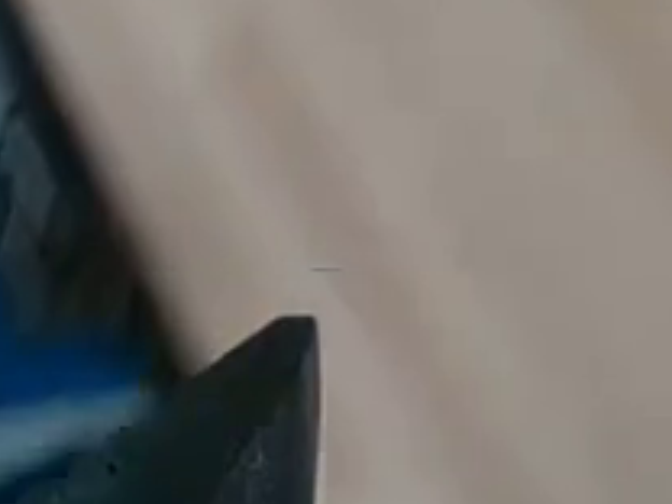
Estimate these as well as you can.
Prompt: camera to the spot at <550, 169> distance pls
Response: About 0.349 metres.

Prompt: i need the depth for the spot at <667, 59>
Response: About 0.331 metres.

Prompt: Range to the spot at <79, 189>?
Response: About 0.446 metres.

